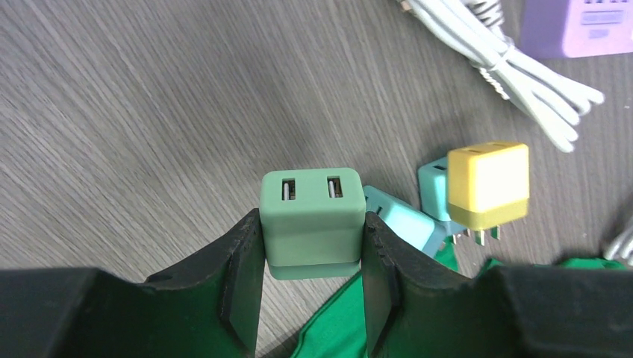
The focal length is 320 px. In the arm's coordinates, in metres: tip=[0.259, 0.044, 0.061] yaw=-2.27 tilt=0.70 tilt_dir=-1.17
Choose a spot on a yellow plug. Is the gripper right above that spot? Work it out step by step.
Yellow plug: at (489, 165)
Going straight down, the gripper lands at: (311, 219)
Gap right in the picture ≈ 0.098 m
Gap up in the picture ≈ 0.020 m
Picture right, in the arm's axes = (cos(yaw), sin(yaw)) = (cos(-2.27), sin(-2.27)) = (-0.644, -0.765)
Picture up, in the arm's axes = (-sin(yaw), cos(yaw)) = (0.765, -0.644)
Move = gap right * picture right + gap up * picture up = 0.098 * (-0.644, -0.765) + 0.020 * (0.765, -0.644) = (-0.048, -0.088) m
Target = tip + move = (0.259, 0.044) + (-0.048, -0.088) = (0.211, -0.044) m
Length of the move = sqrt((-0.048)^2 + (-0.088)^2) = 0.100 m
Lined up (within 0.02 m)? 0.100 >= 0.02, so no
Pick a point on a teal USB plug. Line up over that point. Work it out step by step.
Teal USB plug: at (310, 199)
Going straight down, the gripper lands at: (311, 219)
Gap right in the picture ≈ -0.009 m
Gap up in the picture ≈ 0.019 m
Picture right, in the arm's axes = (cos(yaw), sin(yaw)) = (cos(-2.27), sin(-2.27)) = (-0.644, -0.765)
Picture up, in the arm's axes = (-sin(yaw), cos(yaw)) = (0.765, -0.644)
Move = gap right * picture right + gap up * picture up = -0.009 * (-0.644, -0.765) + 0.019 * (0.765, -0.644) = (0.020, -0.005) m
Target = tip + move = (0.259, 0.044) + (0.020, -0.005) = (0.279, 0.039) m
Length of the move = sqrt(0.020^2 + (-0.005)^2) = 0.021 m
Lined up to begin with (within 0.02 m)? 0.021 >= 0.02, so no
